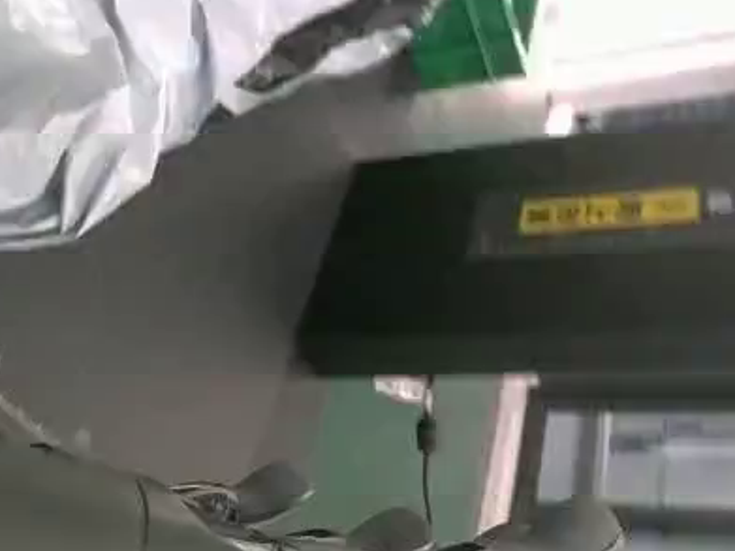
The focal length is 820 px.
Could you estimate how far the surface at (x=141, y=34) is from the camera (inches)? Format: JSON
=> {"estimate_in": 10.4}
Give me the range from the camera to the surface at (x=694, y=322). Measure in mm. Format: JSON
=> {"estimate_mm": 353}
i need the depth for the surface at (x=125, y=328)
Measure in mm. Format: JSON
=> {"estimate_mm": 320}
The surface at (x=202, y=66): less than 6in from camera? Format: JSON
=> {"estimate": false}
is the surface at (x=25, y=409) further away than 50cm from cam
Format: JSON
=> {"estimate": false}
